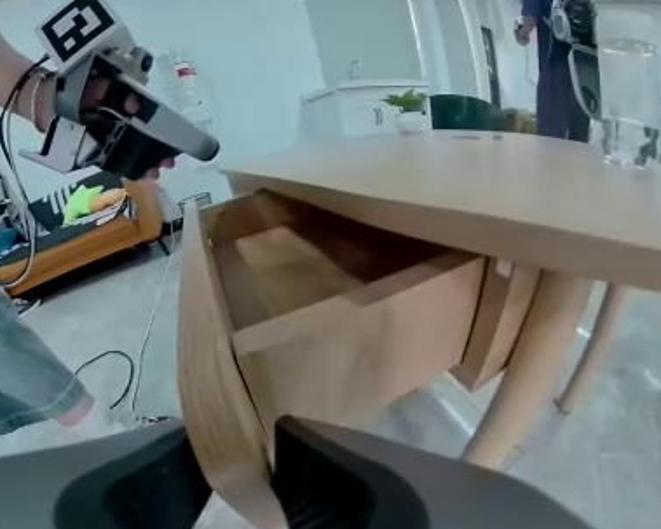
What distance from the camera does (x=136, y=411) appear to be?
1.518 feet

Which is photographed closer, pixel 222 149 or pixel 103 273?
pixel 103 273

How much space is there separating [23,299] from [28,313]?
22.4 centimetres

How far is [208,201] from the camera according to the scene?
1486 mm

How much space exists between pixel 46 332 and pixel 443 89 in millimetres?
4178

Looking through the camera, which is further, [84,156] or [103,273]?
[103,273]

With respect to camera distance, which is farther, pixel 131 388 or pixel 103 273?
pixel 103 273

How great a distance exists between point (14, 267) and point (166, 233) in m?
1.085

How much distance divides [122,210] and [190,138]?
51.94 inches

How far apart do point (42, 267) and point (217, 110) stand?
1.621m

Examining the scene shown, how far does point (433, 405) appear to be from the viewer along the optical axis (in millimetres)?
497

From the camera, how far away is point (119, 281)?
111.5cm

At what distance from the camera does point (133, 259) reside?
4.551 ft

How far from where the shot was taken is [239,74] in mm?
1705

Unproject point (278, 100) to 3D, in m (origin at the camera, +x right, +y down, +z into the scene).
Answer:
(-0.350, -1.326, 1.939)

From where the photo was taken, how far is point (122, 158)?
200 mm

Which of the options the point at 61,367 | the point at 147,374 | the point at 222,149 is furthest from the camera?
the point at 222,149

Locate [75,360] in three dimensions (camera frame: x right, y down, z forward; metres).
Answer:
(-0.866, 0.334, 0.595)

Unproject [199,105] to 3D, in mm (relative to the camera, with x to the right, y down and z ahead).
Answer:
(-832, -1138, 1539)

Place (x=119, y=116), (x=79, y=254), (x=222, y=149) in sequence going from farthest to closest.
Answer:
(x=222, y=149), (x=79, y=254), (x=119, y=116)

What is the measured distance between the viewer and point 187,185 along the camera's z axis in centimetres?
176.1

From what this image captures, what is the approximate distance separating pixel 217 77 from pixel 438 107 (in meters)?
1.982

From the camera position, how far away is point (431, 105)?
239.3cm
